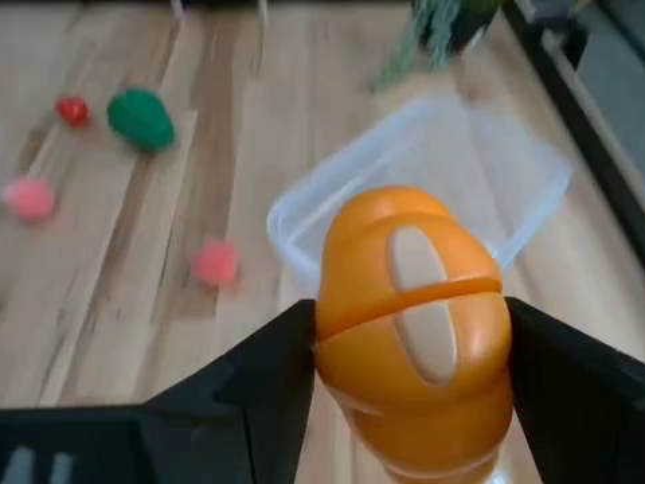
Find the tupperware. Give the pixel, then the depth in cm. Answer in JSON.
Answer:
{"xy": [511, 176], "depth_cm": 37.5}

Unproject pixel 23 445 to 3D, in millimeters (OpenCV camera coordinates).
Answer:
(-24, 17, 38)

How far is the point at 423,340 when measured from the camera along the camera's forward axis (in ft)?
0.255

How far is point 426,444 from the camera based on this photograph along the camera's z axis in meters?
0.082

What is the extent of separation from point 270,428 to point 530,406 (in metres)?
0.051

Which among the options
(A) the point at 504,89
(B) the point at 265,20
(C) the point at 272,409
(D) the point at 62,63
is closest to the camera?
(C) the point at 272,409

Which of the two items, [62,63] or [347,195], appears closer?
[347,195]

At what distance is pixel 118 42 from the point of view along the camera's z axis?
524mm

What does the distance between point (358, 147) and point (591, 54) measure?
7.743 ft

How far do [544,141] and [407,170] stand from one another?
0.529ft

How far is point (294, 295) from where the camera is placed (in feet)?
1.032

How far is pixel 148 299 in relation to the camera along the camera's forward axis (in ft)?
1.046

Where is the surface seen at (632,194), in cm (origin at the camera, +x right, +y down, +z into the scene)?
(26.3, -4.1, 34.3)

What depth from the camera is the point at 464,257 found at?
0.085m

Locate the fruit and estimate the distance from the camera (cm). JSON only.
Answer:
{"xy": [413, 319], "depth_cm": 7.9}

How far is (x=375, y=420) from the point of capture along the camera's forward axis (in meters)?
0.085

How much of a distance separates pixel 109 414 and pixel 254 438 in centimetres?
3.2

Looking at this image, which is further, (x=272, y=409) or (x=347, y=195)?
(x=347, y=195)

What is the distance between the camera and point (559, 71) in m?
0.448
